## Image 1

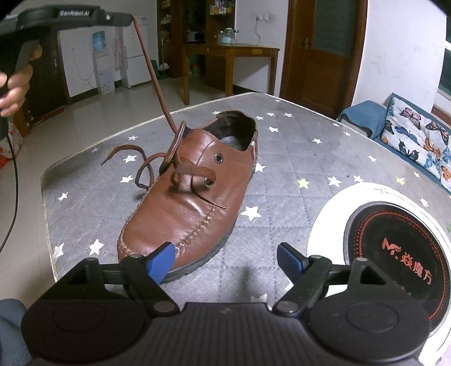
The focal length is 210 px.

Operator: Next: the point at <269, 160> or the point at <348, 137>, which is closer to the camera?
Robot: The point at <269, 160>
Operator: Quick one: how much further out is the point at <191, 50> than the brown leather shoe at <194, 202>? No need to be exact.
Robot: About 1661 mm
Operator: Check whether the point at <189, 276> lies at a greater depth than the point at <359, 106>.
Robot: Nope
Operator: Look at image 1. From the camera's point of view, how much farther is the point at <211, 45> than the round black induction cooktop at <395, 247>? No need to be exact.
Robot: About 1480 mm
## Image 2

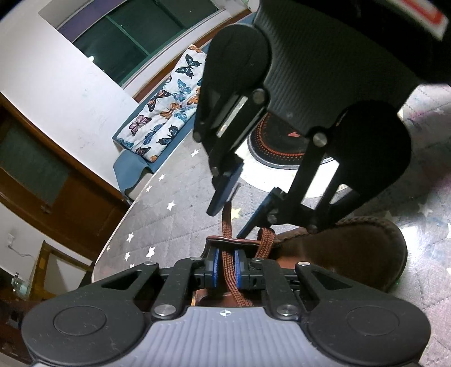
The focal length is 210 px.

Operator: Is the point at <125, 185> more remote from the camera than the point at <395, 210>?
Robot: Yep
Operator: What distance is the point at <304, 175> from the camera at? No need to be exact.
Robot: About 82 mm
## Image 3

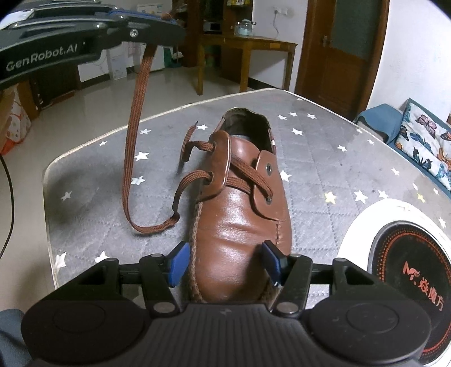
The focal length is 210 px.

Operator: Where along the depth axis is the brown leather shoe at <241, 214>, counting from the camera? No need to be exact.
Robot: About 158 mm
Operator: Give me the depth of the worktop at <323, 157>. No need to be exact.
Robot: About 336 mm
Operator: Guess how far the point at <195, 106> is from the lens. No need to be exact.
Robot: About 464 mm
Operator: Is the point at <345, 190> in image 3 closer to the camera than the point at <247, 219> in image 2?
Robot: Nope
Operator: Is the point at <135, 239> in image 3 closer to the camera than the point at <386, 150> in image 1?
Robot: Yep
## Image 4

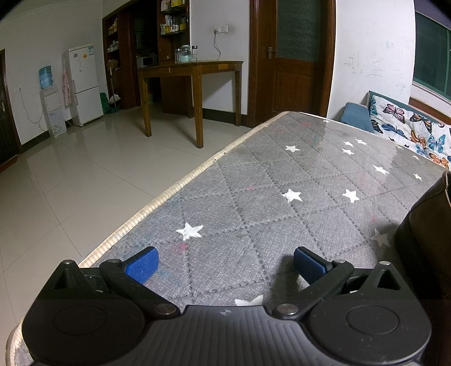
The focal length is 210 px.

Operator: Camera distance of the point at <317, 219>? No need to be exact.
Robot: About 190 mm
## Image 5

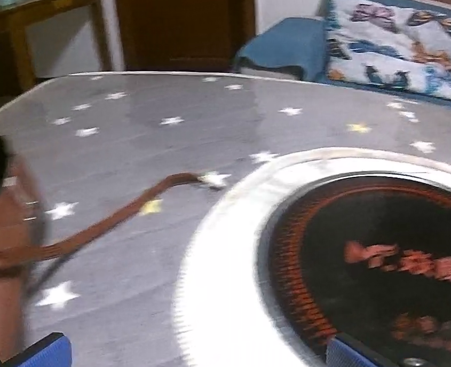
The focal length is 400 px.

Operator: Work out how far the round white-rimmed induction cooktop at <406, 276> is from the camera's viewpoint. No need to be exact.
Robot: About 235 mm
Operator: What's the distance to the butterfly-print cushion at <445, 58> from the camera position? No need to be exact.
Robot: About 1463 mm
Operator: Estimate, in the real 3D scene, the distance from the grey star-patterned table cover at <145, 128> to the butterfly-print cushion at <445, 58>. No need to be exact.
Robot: About 1549 mm
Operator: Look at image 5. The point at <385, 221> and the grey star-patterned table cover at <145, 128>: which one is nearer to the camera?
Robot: The point at <385, 221>
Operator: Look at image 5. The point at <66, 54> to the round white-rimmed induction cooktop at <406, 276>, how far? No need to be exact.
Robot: About 2699 mm
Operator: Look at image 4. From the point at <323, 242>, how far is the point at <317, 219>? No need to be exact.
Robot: About 29 mm
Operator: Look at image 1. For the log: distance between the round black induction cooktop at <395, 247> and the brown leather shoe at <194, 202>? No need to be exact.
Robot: About 280 mm
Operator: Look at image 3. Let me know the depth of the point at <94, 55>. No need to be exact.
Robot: About 69 mm
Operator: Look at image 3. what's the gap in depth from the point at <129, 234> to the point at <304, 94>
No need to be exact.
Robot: About 1884 mm
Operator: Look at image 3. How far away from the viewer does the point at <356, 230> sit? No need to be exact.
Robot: About 231 mm
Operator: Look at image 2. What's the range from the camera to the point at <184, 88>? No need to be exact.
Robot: About 1624 mm
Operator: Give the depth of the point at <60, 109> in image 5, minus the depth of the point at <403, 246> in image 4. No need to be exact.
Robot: 370 mm
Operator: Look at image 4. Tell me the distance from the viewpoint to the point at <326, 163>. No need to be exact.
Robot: About 282 mm
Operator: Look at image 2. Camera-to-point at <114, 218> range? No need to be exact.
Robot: About 2149 mm
